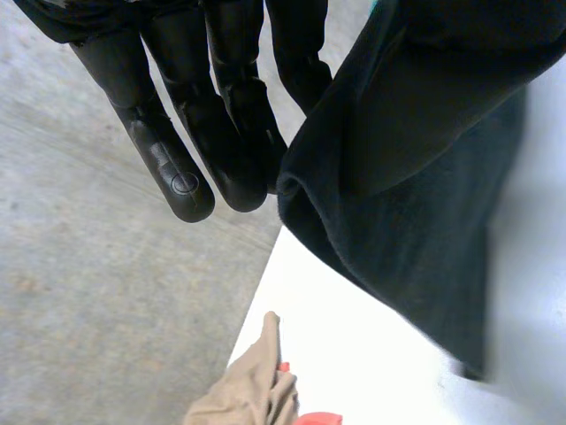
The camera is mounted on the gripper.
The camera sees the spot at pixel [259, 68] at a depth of 34 inches.
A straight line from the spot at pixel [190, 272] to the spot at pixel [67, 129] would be 14 inches long.
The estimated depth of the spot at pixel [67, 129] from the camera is 26 inches.
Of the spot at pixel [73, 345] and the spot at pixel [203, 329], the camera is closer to the spot at pixel [73, 345].
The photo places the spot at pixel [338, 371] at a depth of 17 inches.
